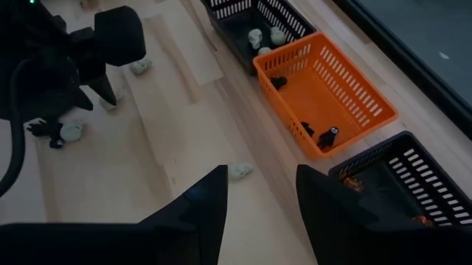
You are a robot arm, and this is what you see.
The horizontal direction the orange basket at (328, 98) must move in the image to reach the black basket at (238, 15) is left.
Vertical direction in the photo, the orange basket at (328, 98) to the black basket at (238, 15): up.
